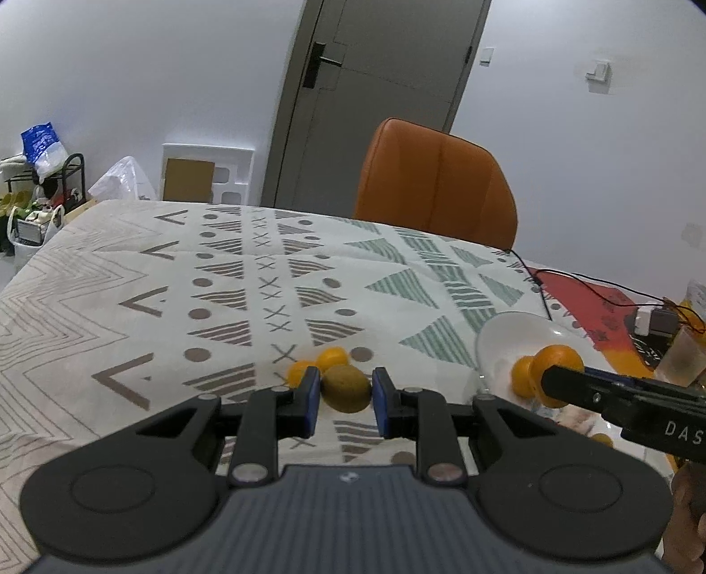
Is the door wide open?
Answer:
No, the door is closed.
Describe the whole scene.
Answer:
A black gripper holds a small round brownish-yellow item above a table covered with a patterned cloth, with more orange and yellow round items behind it. At the right, a second dark gripper holds an orange round item over a white plate. A brown chair, a grey door and pale walls are in the background.
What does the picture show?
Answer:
It shows robot grippers handling small round, fruit-like items at a table with a patterned tablecloth.
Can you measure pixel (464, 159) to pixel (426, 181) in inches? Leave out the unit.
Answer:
5.3
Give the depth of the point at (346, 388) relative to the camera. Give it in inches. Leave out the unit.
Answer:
5.3
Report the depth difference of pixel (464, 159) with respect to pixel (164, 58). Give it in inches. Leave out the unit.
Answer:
-11.6
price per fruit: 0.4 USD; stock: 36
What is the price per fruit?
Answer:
The price per fruit is 0.4 USD.
